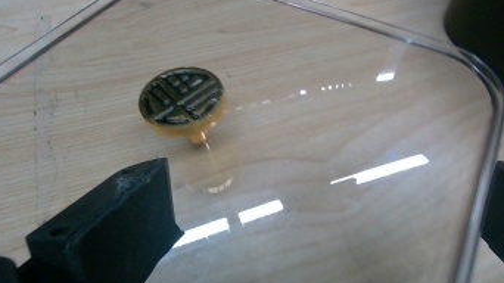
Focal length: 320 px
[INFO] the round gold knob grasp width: 3.3cm
